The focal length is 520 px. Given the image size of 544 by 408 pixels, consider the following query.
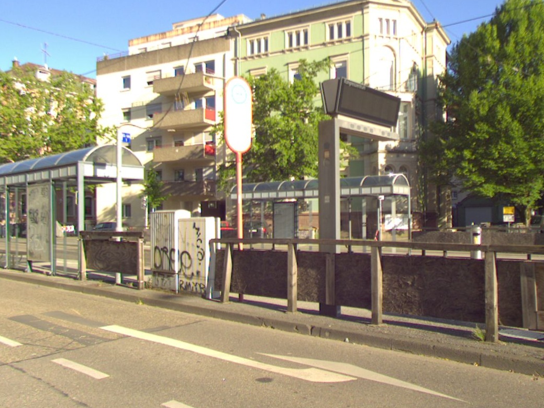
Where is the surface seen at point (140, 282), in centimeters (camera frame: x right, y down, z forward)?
(-288, 168, 1156)

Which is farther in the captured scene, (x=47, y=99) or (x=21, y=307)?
(x=47, y=99)

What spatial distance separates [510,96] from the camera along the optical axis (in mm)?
28496

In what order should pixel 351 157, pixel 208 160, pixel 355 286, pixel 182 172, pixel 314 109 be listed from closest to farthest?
pixel 355 286, pixel 314 109, pixel 351 157, pixel 208 160, pixel 182 172

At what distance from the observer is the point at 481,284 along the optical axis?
5.54 metres

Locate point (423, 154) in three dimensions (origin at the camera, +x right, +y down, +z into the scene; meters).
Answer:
(9.50, -3.02, 32.36)

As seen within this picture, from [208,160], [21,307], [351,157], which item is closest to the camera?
[21,307]

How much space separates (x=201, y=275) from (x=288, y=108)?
23.3 metres

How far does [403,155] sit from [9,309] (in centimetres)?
2917

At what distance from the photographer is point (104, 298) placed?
9.68 meters

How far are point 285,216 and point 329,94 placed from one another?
16004mm

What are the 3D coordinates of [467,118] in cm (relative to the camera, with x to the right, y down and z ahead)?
(1146, -486, 3015)

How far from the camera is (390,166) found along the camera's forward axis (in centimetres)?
3448

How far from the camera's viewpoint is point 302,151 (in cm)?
3348

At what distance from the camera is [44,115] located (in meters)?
47.2

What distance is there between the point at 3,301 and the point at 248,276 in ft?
16.1

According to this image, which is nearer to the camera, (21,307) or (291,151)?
(21,307)

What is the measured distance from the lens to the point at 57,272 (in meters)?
14.1

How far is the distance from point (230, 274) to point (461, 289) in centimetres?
381

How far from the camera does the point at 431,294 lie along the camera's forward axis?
5.86m

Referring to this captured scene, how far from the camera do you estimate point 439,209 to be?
1581 inches

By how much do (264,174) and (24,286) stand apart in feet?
68.7

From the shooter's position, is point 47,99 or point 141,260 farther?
point 47,99
